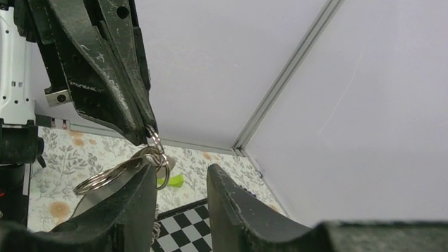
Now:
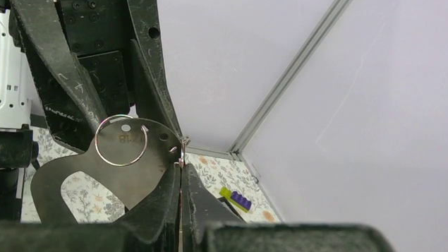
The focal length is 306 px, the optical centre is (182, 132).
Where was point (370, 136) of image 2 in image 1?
[373, 125]
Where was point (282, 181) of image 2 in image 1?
[286, 175]
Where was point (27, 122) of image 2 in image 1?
[32, 118]
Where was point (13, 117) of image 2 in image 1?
[18, 113]
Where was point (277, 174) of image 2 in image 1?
[281, 167]
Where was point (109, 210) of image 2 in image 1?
hidden
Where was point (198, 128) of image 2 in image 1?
[201, 125]
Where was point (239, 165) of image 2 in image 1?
[243, 160]
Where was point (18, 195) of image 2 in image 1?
[25, 192]
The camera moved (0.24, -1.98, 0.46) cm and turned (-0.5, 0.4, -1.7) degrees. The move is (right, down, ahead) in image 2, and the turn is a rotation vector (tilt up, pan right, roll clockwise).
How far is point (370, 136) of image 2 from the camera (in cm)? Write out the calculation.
Same point in image 1: (373, 125)
Lens distortion: small
Without the rotation = (373, 125) rotated by (0.5, -0.4, 1.7) degrees = (370, 128)
Disparity in y = 128 - 136 = -8 px, too small to triangulate
Depth ≈ 75.5 cm
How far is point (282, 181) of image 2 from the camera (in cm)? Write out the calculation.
Same point in image 1: (286, 175)
Lens distortion: small
Without the rotation = (286, 175) rotated by (0.5, -0.4, 1.7) degrees = (282, 175)
Disparity in y = 175 - 181 = -6 px, too small to triangulate
Depth ≈ 96.7 cm
